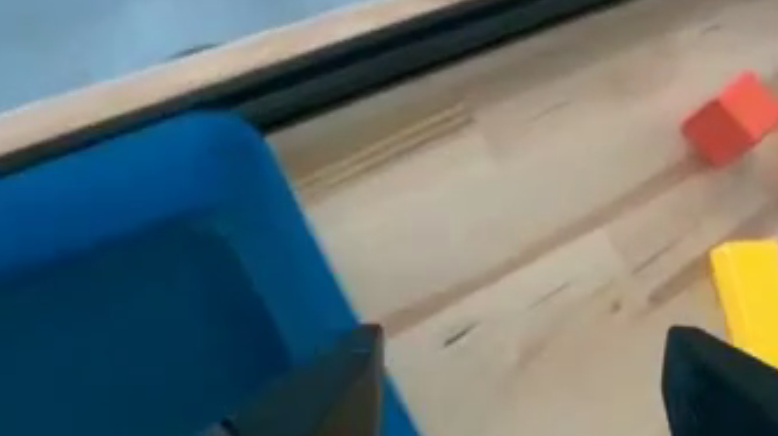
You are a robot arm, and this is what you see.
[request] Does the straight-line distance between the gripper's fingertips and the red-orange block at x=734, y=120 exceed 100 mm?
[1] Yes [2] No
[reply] 1
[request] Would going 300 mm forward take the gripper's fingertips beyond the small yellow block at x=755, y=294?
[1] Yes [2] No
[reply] 1
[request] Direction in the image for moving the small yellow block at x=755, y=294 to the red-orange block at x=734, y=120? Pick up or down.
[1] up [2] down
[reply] 1
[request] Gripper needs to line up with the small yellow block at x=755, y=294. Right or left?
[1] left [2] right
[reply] 2
